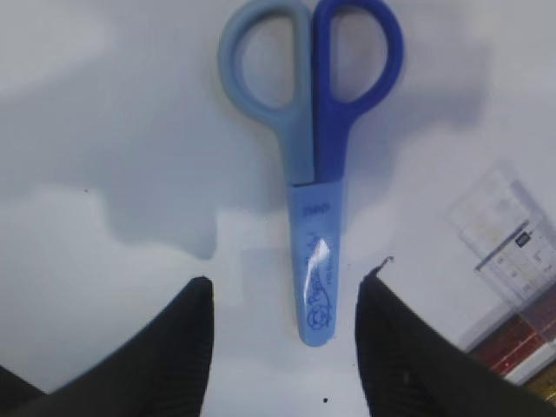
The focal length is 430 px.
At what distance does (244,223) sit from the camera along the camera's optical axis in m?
0.14

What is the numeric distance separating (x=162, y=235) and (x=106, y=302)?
31mm

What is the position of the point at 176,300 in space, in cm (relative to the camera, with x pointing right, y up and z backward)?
(-2.4, -2.5, -10.3)

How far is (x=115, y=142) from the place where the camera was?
4.97 inches

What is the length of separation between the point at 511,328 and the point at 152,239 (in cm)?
15.3

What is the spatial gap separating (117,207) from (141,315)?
0.137ft

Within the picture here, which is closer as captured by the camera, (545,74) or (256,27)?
(256,27)

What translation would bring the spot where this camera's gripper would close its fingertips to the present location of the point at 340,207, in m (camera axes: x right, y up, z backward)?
(0.019, 0.027, -0.022)

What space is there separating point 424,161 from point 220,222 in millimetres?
73

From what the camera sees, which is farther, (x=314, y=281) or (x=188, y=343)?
(x=314, y=281)

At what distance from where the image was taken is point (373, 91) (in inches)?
5.17

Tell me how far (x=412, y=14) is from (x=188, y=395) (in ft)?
0.39

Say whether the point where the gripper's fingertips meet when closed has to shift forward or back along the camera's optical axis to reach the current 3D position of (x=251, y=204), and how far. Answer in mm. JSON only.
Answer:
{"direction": "forward", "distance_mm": 22}

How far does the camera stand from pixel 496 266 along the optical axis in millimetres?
165

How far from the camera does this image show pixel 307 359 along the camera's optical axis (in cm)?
17.2

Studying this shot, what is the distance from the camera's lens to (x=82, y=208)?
131 mm

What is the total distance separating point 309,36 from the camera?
12.2cm

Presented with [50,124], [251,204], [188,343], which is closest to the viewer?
[188,343]

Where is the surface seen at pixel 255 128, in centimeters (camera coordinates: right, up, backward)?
(-0.7, 2.1, -13.3)

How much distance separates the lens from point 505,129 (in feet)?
0.49

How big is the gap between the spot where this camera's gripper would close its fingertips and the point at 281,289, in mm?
37

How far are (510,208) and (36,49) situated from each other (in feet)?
0.54

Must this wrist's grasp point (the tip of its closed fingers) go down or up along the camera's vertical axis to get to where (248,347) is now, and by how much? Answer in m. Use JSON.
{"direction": "down", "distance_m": 0.027}

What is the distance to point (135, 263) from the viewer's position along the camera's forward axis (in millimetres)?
142

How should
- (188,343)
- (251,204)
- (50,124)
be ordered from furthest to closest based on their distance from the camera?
(251,204) → (50,124) → (188,343)

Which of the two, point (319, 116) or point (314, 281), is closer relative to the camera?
point (319, 116)

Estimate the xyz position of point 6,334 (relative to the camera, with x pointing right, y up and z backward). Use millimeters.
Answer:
(-90, -46, -142)
